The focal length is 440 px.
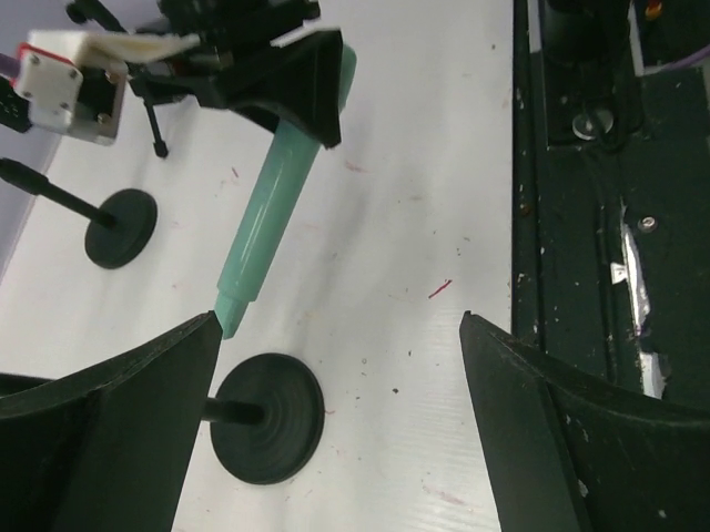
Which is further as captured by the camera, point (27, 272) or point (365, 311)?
point (27, 272)

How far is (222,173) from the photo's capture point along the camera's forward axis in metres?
0.52

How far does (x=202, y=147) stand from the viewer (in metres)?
0.55

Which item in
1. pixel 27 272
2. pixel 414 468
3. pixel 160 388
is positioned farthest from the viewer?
pixel 27 272

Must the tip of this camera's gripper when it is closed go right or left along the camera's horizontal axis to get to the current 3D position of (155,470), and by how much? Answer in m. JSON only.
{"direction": "left", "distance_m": 0.042}

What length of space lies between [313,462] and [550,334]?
0.21 m

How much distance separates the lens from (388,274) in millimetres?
386

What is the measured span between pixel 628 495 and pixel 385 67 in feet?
1.61

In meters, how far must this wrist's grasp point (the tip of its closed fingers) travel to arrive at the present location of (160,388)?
0.06

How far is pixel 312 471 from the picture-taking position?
34.9 centimetres

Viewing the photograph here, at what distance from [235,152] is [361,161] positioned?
17.4 centimetres

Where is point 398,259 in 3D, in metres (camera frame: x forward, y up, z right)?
(0.387, 0.010, 0.036)

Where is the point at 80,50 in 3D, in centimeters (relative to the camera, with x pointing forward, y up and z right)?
(18.1, 9.3, -11.7)

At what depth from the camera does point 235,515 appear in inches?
14.20

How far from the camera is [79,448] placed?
0.245 feet

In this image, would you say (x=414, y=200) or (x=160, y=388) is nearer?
(x=160, y=388)

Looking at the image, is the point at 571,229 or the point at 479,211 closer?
the point at 571,229

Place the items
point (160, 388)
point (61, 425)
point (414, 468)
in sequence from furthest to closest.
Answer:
point (414, 468) → point (160, 388) → point (61, 425)

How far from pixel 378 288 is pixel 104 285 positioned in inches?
14.23

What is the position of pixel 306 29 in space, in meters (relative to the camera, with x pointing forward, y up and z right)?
(0.540, 0.303, -0.064)

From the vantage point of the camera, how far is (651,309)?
296mm

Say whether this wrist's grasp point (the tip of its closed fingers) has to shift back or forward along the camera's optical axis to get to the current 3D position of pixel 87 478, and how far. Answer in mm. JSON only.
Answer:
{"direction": "back", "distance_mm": 72}

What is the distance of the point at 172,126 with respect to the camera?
0.60 meters

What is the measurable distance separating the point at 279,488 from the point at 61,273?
43.5cm

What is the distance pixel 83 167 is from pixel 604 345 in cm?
71.2

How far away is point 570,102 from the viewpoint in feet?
1.22

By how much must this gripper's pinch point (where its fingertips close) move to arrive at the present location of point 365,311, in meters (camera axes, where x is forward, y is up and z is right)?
(0.233, -0.017, 0.013)
